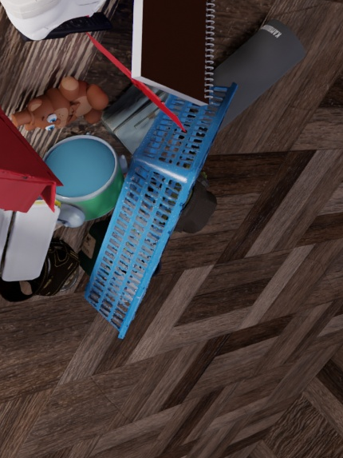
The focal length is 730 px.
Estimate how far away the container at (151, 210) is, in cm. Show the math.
Edge pixels: (233, 84), (120, 338)
Physical size across the view ≈ 42.0 cm
Size in pixels = sqrt((233 - 120)^2 + (338 - 84)^2) = 278 px
Distance from the camera = focal length * physical size / size in pixels = 730 * 42.0 / 278 = 110.3 cm
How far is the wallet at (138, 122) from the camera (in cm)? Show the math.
Edge pixels: (166, 92), (128, 151)
Physical size across the view ≈ 10.9 cm
Size in pixels = sqrt((166 - 128)^2 + (151 - 92)^2) = 70 px
Distance from the camera = focal length * physical size / size in pixels = 730 * 10.9 / 70 = 113.7 cm
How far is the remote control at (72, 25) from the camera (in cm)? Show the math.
Edge pixels: (41, 39), (111, 27)
Physical size across the view ≈ 9.2 cm
Size in pixels = sqrt((111 - 41)^2 + (39 - 27)^2) = 71 px
Distance from the camera = focal length * physical size / size in pixels = 730 * 9.2 / 71 = 94.6 cm
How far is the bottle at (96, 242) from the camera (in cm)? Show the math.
Edge pixels: (109, 215), (87, 275)
Physical size across the view ≈ 11.5 cm
Size in pixels = sqrt((109 - 87)^2 + (275 - 215)^2) = 64 px
Distance from the camera = focal length * physical size / size in pixels = 730 * 11.5 / 64 = 131.2 cm
